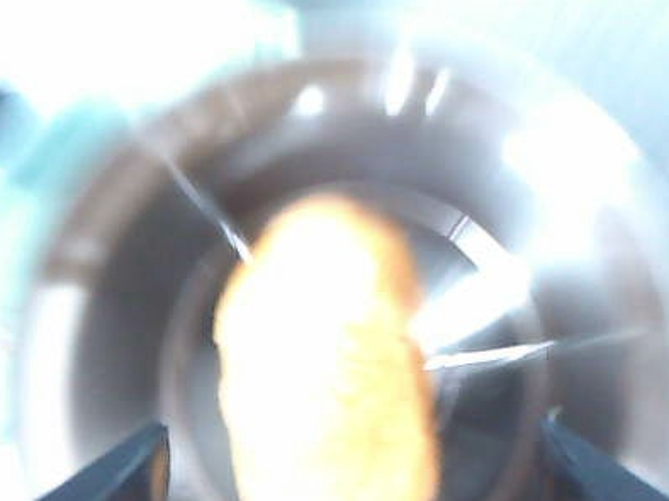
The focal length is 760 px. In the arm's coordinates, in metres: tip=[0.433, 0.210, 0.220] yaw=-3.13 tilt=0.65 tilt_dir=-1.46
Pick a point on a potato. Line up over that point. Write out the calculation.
Potato: at (325, 384)
Going straight down, the gripper lands at: (369, 456)
Gap right in the image ≈ -0.009 m
Gap up in the image ≈ 0.015 m
Image right, in the arm's axes = (cos(yaw), sin(yaw)) = (cos(-3.13), sin(-3.13)) = (-1.000, -0.012)
Image up, in the arm's axes = (-sin(yaw), cos(yaw)) = (0.012, -1.000)
Move = gap right × image right + gap up × image up = -0.009 × (-1.000, -0.012) + 0.015 × (0.012, -1.000) = (0.009, -0.015) m
New position = tip + move = (0.433, 0.210) + (0.009, -0.015) = (0.442, 0.195) m
Distance to move = √(0.009² + (-0.015)²) = 0.017 m
Already lined up (within 0.02 m)? 0.017 < 0.02, so yes
